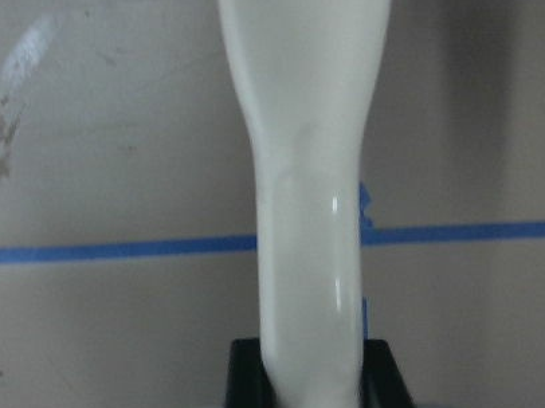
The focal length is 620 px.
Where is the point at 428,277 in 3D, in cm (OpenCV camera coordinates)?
(8.1, 3.8, 32.8)

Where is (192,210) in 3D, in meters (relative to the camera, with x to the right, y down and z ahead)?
(-0.041, 0.003, 0.317)

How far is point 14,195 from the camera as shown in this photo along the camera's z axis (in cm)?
31.9

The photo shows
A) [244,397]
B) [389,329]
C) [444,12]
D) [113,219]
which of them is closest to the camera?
[244,397]

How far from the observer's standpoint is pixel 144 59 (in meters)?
0.282

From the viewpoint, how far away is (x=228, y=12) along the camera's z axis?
0.464 feet

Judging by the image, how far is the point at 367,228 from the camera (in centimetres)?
31.6

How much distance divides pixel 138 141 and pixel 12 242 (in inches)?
3.73

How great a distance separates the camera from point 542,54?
272 millimetres

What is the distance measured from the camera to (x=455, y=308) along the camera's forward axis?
13.21 inches

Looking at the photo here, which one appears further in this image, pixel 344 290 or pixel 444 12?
pixel 444 12

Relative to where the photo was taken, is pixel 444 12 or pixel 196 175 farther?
pixel 196 175

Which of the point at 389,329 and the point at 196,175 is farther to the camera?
the point at 389,329

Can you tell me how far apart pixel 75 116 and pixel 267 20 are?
0.184 meters

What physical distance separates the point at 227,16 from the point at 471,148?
0.185 m

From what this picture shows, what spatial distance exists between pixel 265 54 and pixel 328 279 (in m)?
0.054

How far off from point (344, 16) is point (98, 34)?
6.80 inches

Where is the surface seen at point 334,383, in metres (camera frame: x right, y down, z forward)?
(0.014, 0.041, 0.147)

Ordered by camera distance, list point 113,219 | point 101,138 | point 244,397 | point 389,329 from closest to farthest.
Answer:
point 244,397
point 101,138
point 113,219
point 389,329

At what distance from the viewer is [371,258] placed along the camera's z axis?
324 mm

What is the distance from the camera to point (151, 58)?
0.923ft

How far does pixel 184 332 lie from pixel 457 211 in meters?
0.162

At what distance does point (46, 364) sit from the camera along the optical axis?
37.1 centimetres
